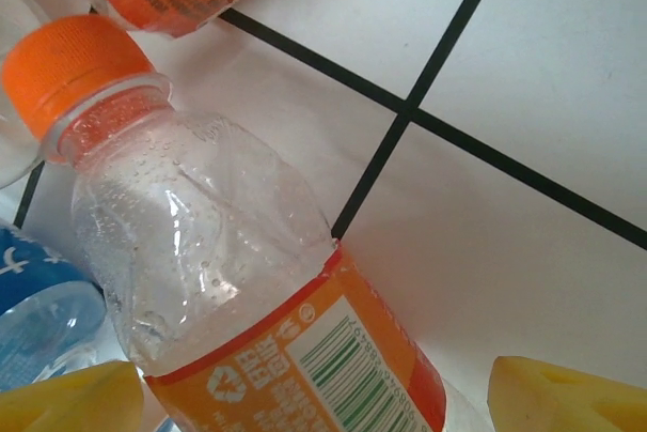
(1) Which is horizontally closer to the image's left edge, the bottle seen at (278, 360) or the orange cap seen at (74, 56)?
Solution: The orange cap
(2) Which direction should the orange cap seen at (74, 56) be nudged, right or left, to bring it sideways toward the bottle seen at (278, 360) in the picture?
Solution: Right
(3) If the photo is rotated 90 degrees clockwise, which ends up farther left: the orange cap seen at (74, 56) or the bottle seen at (278, 360)?
Solution: The bottle
